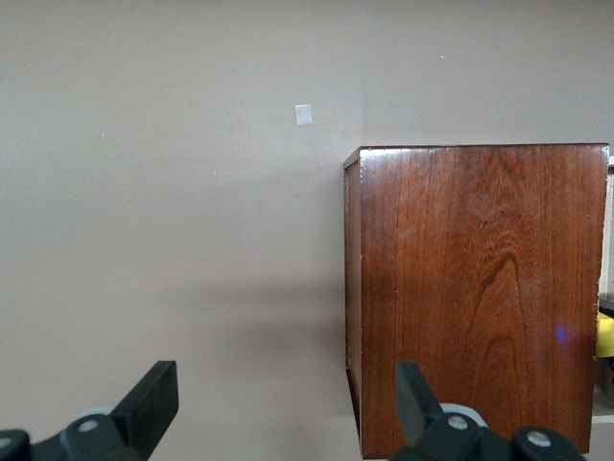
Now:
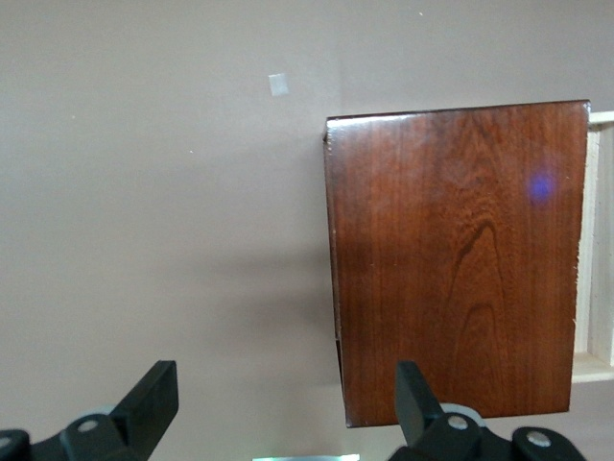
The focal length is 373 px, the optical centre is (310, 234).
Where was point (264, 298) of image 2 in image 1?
[276, 322]
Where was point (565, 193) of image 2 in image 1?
[585, 230]
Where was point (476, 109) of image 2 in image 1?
[501, 147]
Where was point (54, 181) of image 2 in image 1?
[77, 194]
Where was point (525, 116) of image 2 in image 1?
[548, 155]
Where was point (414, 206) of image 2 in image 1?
[440, 236]
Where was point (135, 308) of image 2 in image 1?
[145, 326]
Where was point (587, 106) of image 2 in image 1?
[606, 149]
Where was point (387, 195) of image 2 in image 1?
[413, 224]
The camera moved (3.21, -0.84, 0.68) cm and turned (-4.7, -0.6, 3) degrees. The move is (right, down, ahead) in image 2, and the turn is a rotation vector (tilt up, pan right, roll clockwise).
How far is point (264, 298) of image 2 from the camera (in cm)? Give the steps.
In image 1: (276, 322)
Lens distortion: small
Corrected for the turn = (276, 322) rotated by (4.7, 0.6, -3) degrees = (284, 292)
Parallax in x = 284 - 264 = 20 px
Pixels from centre = 284 - 310 = -26 px
Depth = (focal length * move right - pixels from centre * move ahead) / parallax = (373 * 3.21 - (-26) * 0.68) / 20 = (1197.33 - (-17.68)) / 20 = 1215.01 / 20 = 60.8 cm
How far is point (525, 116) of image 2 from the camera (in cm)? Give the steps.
In image 1: (548, 155)
Lens distortion: small
Corrected for the turn = (548, 155) rotated by (4.7, 0.6, -3) degrees = (554, 109)
Parallax in x = 554 - 525 = 29 px
Pixels from centre = 554 - 310 = 244 px
Depth = (focal length * move right - pixels from centre * move ahead) / parallax = (373 * 3.21 - 244 * 0.68) / 29 = (1197.33 - 165.92) / 29 = 1031.41 / 29 = 35.6 cm
